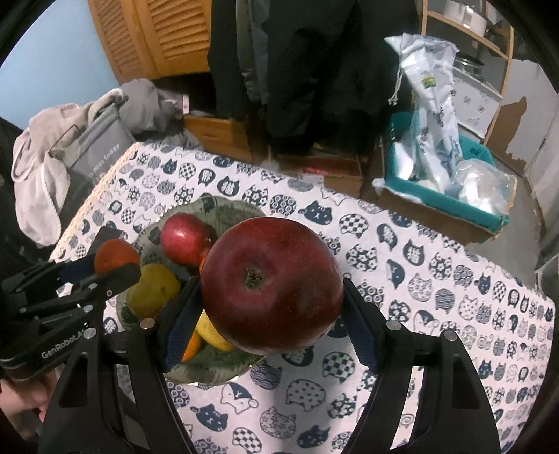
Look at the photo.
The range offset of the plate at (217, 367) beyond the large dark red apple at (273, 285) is 0.14 metres.
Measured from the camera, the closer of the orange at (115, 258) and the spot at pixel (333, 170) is the orange at (115, 258).
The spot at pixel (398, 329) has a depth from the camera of 0.07 metres.
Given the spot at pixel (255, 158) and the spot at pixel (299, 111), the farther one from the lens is the spot at pixel (255, 158).
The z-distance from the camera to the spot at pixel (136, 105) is 0.56 metres.
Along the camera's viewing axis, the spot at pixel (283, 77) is 0.36 metres out.
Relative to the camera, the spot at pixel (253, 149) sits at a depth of 0.79 metres.
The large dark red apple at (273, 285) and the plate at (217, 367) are 0.21 metres apart.
